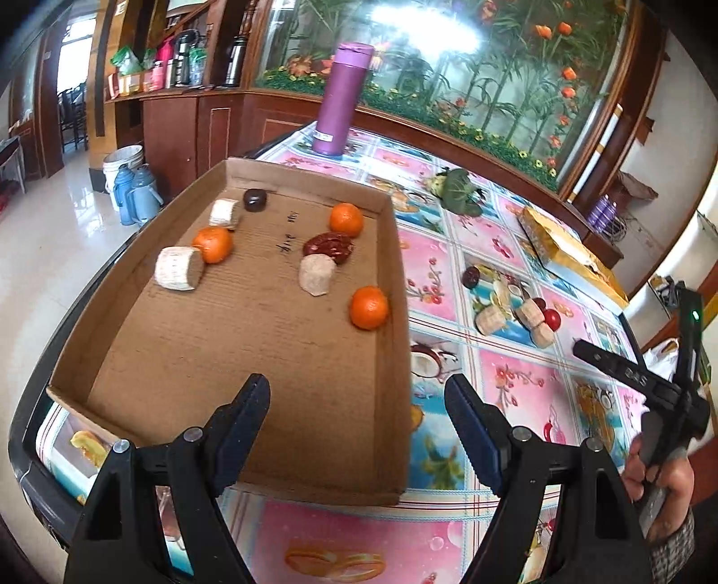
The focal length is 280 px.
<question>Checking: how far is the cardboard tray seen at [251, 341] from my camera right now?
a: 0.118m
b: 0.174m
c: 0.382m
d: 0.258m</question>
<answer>b</answer>
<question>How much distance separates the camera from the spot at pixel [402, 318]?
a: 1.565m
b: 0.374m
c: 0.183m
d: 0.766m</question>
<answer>c</answer>
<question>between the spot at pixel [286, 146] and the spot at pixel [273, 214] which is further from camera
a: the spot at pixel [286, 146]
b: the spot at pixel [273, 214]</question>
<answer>a</answer>
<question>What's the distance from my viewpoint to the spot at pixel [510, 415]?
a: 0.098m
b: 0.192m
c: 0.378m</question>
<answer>b</answer>
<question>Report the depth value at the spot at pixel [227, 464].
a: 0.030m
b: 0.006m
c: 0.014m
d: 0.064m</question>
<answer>d</answer>
